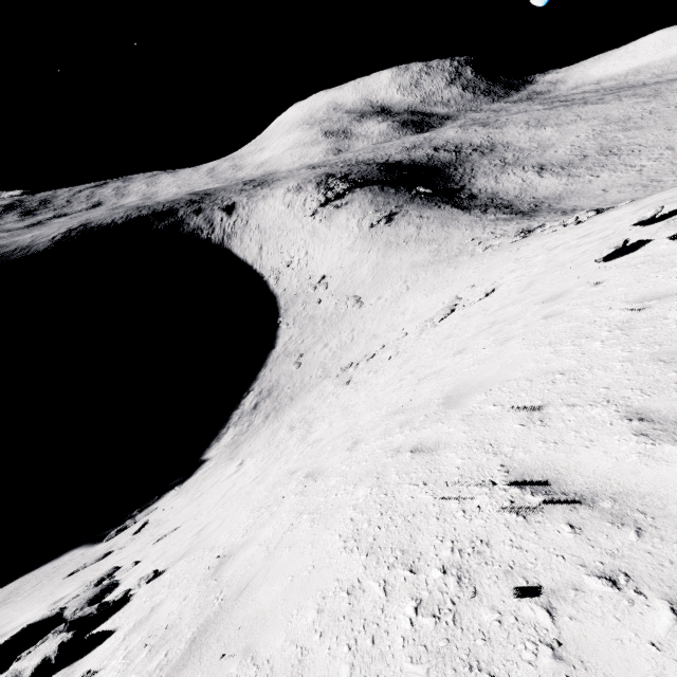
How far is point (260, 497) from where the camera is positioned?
8.37 meters

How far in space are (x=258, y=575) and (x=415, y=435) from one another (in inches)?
99.4

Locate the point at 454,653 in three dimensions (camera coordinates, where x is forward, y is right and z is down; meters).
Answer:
(1.90, 0.65, 1.77)

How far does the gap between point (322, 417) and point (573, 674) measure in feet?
57.2

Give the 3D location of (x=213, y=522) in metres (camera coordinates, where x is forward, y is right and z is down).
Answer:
(9.70, -3.59, 5.26)

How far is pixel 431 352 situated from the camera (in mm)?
12867

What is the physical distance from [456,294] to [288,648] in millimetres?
23811

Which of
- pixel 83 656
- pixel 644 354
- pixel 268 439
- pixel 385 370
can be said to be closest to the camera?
pixel 644 354

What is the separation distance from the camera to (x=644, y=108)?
66.5 meters

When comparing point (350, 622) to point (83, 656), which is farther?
point (83, 656)

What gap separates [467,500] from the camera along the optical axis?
2.95 metres

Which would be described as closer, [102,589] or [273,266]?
[102,589]

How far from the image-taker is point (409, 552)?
2.71 metres

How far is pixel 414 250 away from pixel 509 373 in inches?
1603

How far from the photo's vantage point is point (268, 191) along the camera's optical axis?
69.0m

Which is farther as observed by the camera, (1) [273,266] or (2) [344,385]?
(1) [273,266]

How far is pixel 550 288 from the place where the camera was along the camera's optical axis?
8680mm

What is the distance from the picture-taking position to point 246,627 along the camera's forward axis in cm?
277

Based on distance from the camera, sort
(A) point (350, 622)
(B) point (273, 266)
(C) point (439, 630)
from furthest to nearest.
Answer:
(B) point (273, 266) → (A) point (350, 622) → (C) point (439, 630)

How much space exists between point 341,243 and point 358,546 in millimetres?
53048

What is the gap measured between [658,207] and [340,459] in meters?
9.67

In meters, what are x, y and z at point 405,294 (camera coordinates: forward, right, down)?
(34.22, 6.79, -4.44)

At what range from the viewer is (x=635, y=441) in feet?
8.82
